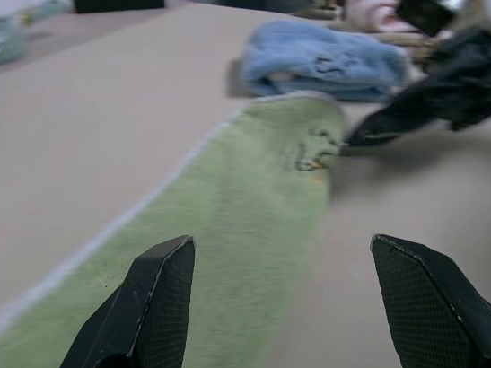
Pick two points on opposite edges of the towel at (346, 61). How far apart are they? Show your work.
Physical size ≈ 16.9 cm
Opposite edges: (244, 56), (407, 65)
Size in pixels = sqrt((407 - 244)^2 + (65 - 56)^2) = 163 px
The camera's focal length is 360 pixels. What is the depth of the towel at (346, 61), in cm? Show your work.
Distance from the camera = focal length * physical size / size in pixels = 360 * 16.9 / 163 = 37.3 cm
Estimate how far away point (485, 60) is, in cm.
23.8
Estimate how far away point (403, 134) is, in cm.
26.6
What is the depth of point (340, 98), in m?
0.37
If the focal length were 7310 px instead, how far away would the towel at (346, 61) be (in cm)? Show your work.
Distance from the camera = focal length * physical size / size in pixels = 7310 * 16.9 / 163 = 757.9 cm
